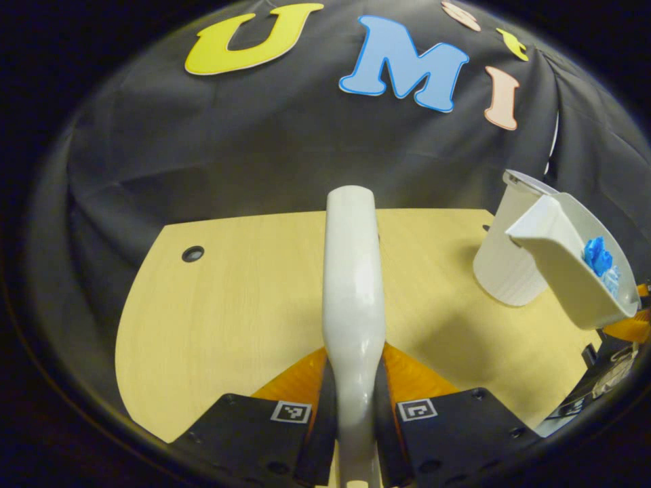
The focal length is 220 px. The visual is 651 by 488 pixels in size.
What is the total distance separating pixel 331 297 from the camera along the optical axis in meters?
0.118

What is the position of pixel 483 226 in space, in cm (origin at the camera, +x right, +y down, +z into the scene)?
(49.6, -6.9, 55.4)

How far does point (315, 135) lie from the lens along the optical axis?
18.25 inches

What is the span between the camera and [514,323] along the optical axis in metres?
0.254

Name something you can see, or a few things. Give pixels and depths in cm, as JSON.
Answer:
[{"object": "broom", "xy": [353, 271], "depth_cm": 12.2}]

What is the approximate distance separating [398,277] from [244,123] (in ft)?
1.642

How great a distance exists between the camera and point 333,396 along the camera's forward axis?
0.079 m

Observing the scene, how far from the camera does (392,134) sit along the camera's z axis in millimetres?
492

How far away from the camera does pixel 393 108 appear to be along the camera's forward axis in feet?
1.463

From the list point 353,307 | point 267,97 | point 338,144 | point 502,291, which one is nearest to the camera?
point 353,307

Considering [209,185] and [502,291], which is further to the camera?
[209,185]

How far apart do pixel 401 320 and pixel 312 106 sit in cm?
53.3

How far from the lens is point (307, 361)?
0.114m

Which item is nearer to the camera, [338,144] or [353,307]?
[353,307]

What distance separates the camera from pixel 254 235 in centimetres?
44.2

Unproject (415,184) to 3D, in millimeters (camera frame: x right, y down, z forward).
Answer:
(264, -207, 586)

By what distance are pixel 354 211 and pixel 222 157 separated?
0.451 meters

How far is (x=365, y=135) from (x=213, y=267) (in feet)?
1.598
